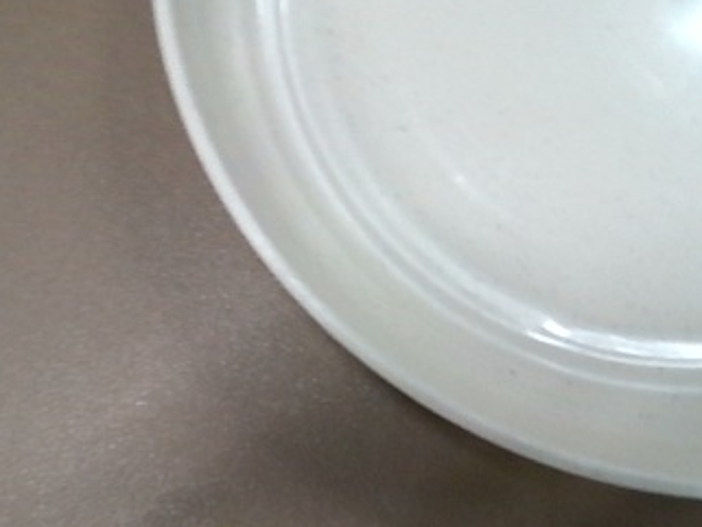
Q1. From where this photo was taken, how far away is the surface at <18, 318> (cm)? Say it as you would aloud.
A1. sixteen centimetres

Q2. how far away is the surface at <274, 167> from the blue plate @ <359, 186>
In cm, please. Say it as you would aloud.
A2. not visible

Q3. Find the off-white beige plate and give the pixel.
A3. <611, 121>

